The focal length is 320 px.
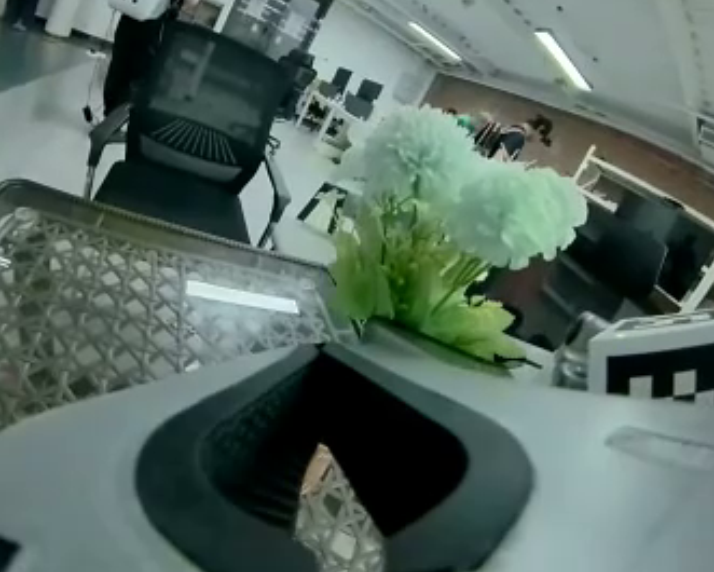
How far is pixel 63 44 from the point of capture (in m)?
1.762

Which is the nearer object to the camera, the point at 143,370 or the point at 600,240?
the point at 143,370

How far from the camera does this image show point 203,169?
102.6cm

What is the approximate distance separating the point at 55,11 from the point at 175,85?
3140 mm

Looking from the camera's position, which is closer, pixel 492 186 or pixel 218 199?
pixel 492 186

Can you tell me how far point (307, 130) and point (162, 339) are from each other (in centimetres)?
505.0

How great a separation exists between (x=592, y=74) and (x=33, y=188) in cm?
513.2

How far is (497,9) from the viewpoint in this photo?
2.653 metres

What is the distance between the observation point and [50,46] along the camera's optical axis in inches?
62.71

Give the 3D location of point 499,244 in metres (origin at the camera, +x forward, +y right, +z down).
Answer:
(0.125, 0.056, -0.014)

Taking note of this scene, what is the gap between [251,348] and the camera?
1.427ft

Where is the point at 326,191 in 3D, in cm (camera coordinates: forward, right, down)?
(127.8, -11.8, -38.1)

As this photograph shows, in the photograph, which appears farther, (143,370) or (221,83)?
(221,83)

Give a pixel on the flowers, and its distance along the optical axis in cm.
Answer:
[460, 219], 13.5 cm

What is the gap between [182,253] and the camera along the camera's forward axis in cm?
48.0

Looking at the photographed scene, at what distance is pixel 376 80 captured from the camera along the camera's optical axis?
414.5 cm

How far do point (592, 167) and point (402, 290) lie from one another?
4.912 meters

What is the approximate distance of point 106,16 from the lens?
2060 millimetres
